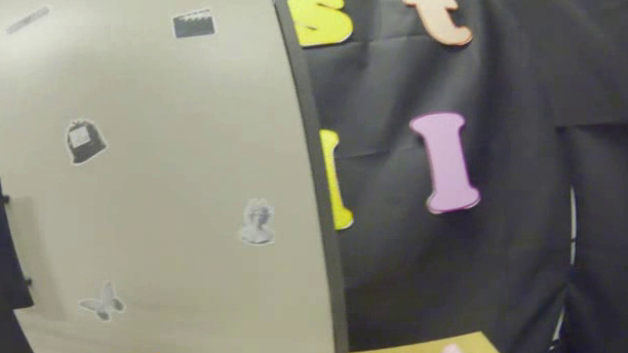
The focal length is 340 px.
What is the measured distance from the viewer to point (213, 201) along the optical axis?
31.5 cm

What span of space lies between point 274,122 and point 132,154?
0.153 metres

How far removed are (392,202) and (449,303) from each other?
0.384 m

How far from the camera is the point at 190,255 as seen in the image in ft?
0.977

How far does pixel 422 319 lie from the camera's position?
84.8 cm

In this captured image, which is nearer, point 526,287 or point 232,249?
point 232,249

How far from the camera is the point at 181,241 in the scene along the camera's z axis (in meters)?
0.295

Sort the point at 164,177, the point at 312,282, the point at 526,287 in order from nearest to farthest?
the point at 164,177 → the point at 312,282 → the point at 526,287

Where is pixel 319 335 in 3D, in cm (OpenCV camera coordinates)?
(1.2, 21.5, 35.5)

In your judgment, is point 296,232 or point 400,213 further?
point 400,213

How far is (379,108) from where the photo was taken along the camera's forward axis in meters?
0.914

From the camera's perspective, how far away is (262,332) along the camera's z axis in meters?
0.324

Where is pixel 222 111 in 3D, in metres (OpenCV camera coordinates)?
(-0.092, -0.080, 0.328)

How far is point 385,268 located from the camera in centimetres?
86.2

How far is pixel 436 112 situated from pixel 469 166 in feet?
0.644

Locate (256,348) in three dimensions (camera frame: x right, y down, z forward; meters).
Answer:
(-0.061, 0.218, 0.318)

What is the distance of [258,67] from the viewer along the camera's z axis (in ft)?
1.161

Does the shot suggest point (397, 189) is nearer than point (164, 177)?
No

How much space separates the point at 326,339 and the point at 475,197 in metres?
0.704

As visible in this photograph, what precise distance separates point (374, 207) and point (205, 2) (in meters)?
0.701

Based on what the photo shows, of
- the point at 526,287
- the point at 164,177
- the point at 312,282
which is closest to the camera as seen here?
the point at 164,177

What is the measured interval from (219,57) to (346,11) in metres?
0.810

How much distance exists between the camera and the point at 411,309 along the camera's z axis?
0.851 metres
